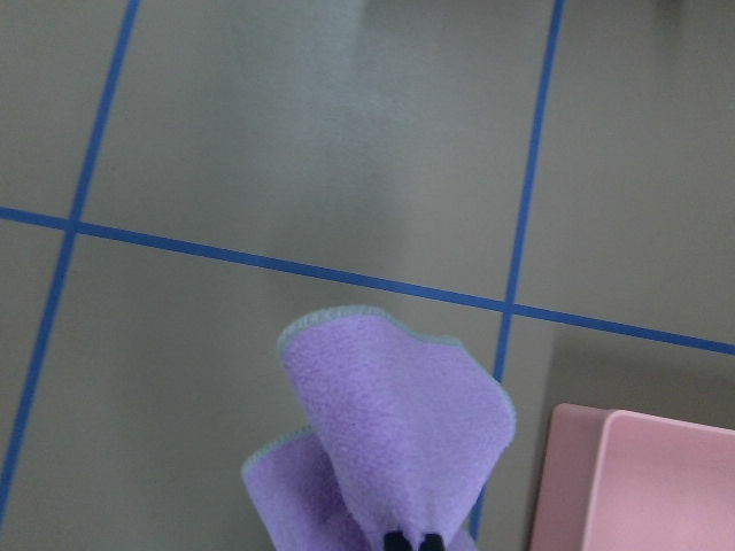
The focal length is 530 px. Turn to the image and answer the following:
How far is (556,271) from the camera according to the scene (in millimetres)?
517

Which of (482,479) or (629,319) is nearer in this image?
(482,479)

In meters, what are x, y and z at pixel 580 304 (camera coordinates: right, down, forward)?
(0.206, 0.030, 0.518)

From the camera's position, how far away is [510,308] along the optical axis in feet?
1.668

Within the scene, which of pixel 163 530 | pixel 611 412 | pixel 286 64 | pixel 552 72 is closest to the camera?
pixel 611 412

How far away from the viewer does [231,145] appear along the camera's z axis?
1.590 ft

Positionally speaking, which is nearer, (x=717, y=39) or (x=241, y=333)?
(x=241, y=333)

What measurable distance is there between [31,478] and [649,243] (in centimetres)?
60.3

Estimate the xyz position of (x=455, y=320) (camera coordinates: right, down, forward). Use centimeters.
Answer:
(8.1, 4.4, 50.0)

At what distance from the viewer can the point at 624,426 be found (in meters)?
0.510

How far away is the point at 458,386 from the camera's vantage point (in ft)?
0.648

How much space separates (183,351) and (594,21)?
521mm

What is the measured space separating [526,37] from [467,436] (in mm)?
480

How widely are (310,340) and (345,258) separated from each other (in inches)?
11.74

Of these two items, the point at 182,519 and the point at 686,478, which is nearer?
the point at 182,519

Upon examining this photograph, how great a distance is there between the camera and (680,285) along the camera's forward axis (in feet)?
1.752

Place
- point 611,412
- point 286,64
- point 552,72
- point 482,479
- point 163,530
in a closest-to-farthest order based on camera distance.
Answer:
point 482,479 → point 611,412 → point 163,530 → point 286,64 → point 552,72

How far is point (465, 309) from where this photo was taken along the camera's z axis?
0.502 metres

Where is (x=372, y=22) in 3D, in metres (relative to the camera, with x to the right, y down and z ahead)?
(0.004, -0.243, 0.514)

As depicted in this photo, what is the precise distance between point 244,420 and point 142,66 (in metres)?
0.331

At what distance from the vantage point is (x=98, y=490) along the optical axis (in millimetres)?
444

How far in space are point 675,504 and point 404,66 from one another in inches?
19.62

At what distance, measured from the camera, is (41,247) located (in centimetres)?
45.5
